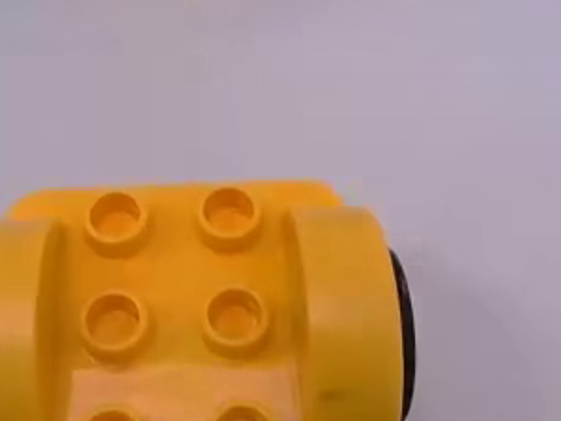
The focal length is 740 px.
- I'd like the distance from the camera to the point at (60, 32).
- Roughly 0.151 m.
- Which one is closer to the lens, the point at (34, 287) or the point at (507, 92), in this image?
- The point at (34, 287).
- Work out how far the point at (283, 345) is from the camera's viewpoint.
- Roughly 0.089 m.
